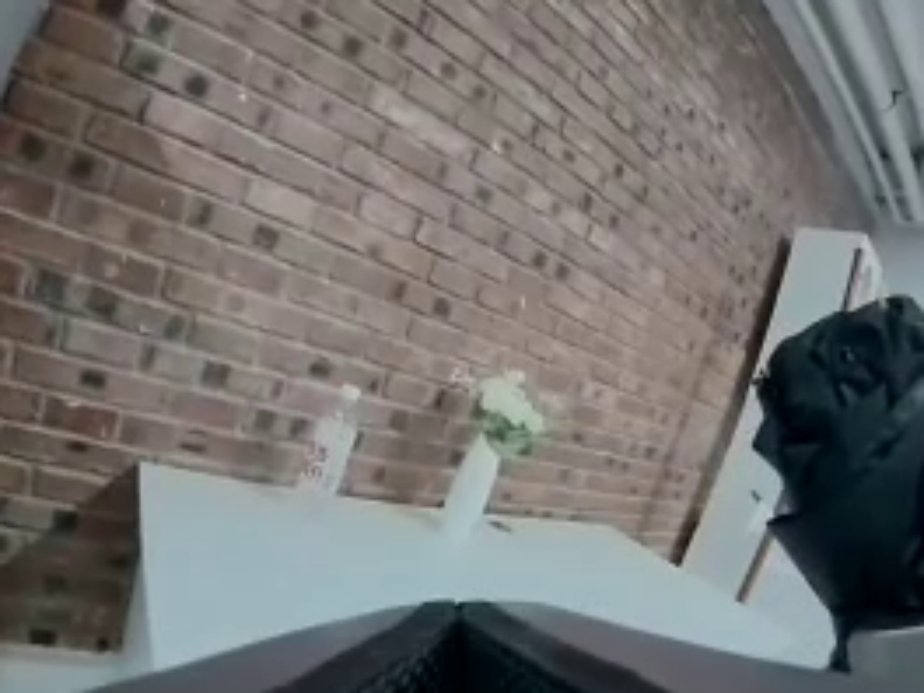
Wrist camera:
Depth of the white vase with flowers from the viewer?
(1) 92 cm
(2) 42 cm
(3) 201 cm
1

